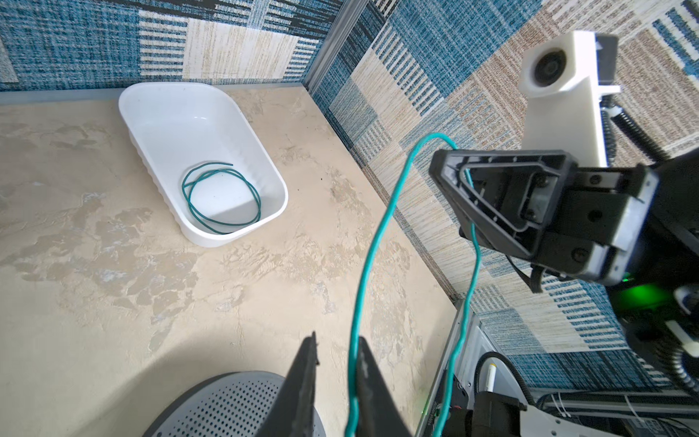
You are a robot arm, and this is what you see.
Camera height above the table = 382 millimetres
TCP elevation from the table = 293 millimetres
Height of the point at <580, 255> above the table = 352 millimetres
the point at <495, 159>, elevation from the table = 345 millimetres
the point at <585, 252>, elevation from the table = 355 millimetres
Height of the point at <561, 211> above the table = 353 millimetres
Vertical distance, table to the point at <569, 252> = 349 millimetres
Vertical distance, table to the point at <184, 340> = 0 millimetres
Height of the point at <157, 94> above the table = 56 millimetres
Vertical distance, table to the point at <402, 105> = 163 millimetres
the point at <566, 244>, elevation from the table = 350 millimetres
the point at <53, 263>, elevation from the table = 0 millimetres
